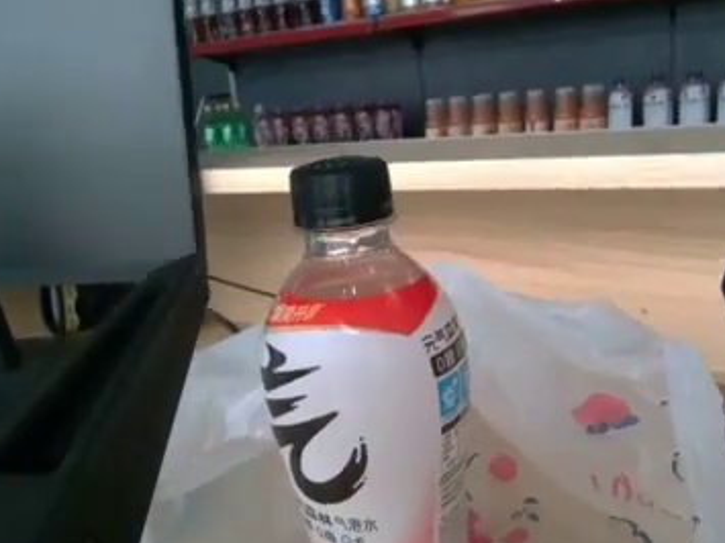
Query: How far apart are the surface at [654, 192] and the surface at [337, 78] in real space, point to point? Reply in plain English.
Result: About 163.7 cm.
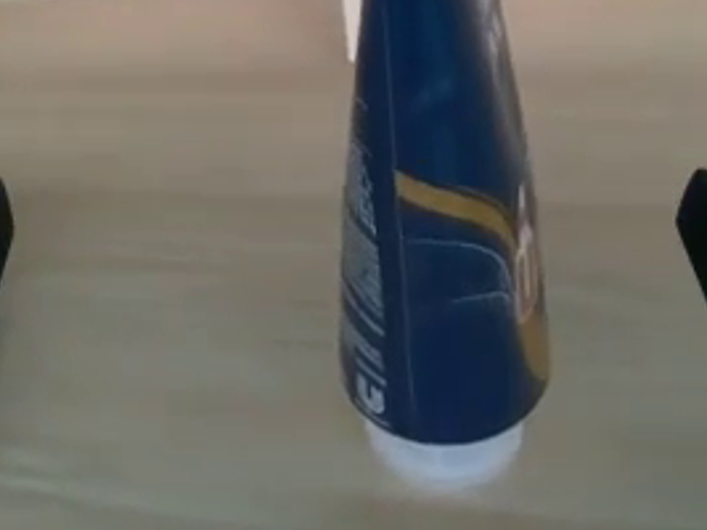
Query: How far apart are the surface at [144, 321] and the surface at [620, 83] in real space, point to point? Reply in plain English.
Result: About 23.8 cm.
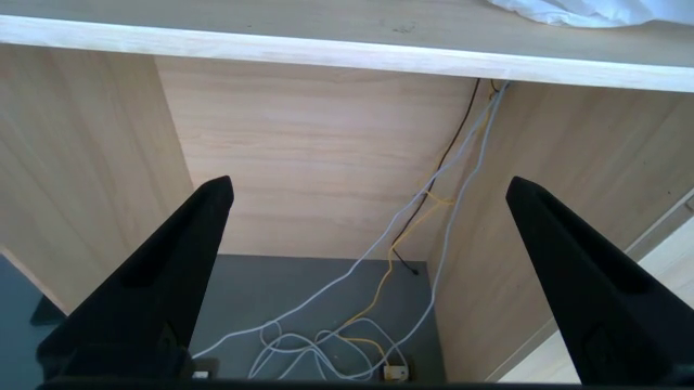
Query: How far apart are the surface at [321, 248] and the surface at [269, 282] in real space, point to point? Reply in plain English.
Result: About 19.4 cm.
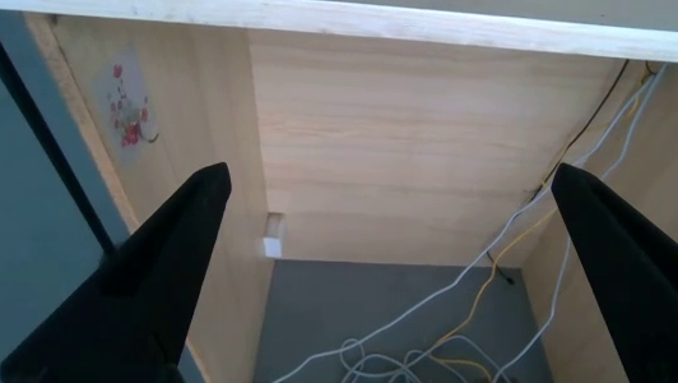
Query: How far apart are the surface at [495, 156] and the surface at [64, 59] in real space, point to point? Reply in plain English.
Result: About 80.8 cm.
